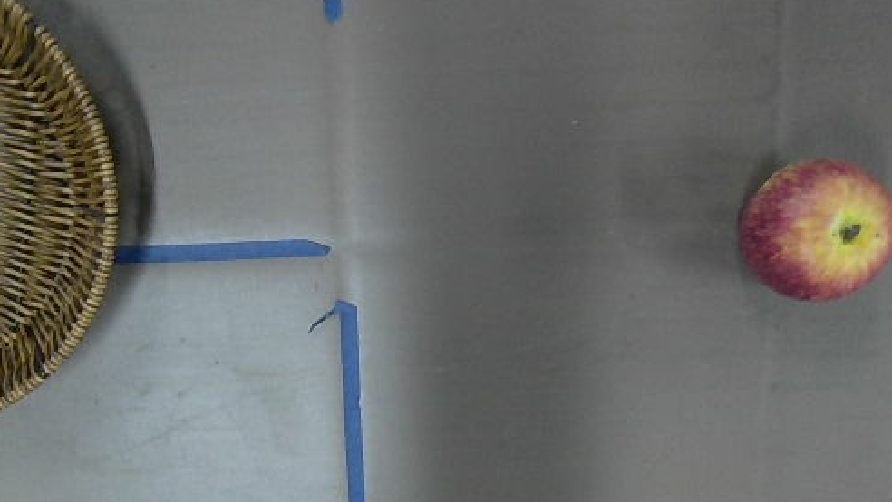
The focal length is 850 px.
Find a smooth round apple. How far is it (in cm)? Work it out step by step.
Location: (822, 223)
Edge pixels: (768, 179), (869, 280)
Apparent size = √((869 - 768)² + (280 - 179)²) = 143 px
True size ≈ 7.0 cm
Depth = focal length × true size / apparent size = 850 × 7.0 / 143 = 41.6 cm
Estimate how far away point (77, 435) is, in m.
0.499
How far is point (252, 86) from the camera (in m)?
0.452
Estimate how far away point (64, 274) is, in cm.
46.7
